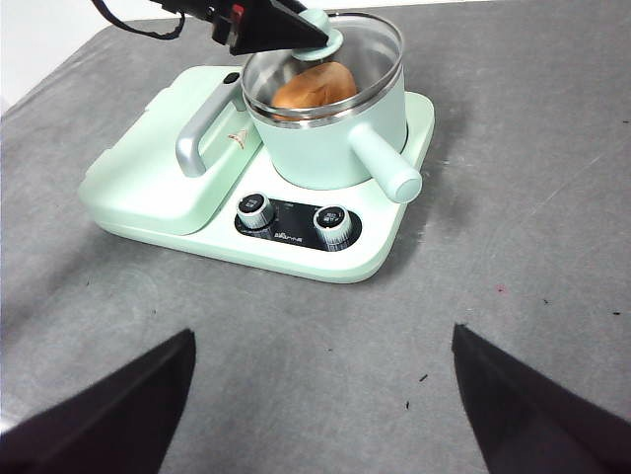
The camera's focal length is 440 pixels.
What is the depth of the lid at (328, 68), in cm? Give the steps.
Actual size ≈ 15.4 cm
Edges: (251, 108), (399, 33)
Apparent size = √((399 − 251)² + (108 − 33)²) = 166 px
Distance = focal length × actual size ÷ apparent size = 440 × 15.4 ÷ 166 = 40.8 cm
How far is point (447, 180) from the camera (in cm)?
49.5
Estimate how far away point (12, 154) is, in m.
0.754
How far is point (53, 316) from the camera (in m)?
0.505
